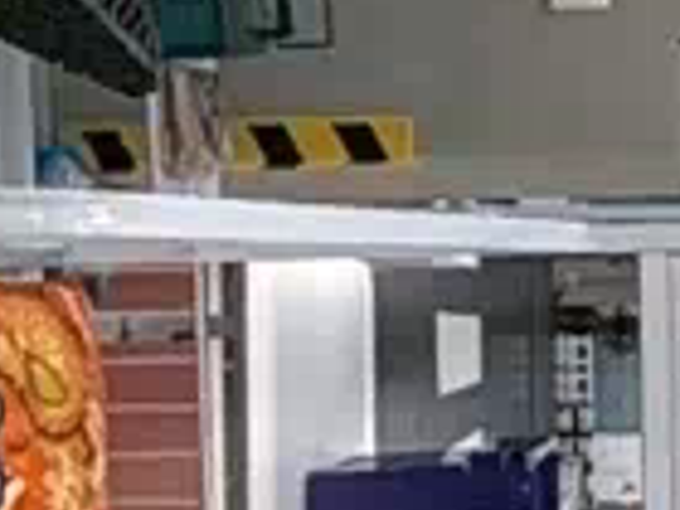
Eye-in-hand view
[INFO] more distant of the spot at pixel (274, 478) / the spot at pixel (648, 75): The spot at pixel (648, 75)
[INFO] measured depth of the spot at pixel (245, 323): 1.37 m
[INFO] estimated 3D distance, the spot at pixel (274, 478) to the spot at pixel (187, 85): 0.81 m
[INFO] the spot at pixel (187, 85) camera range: 1.94 m
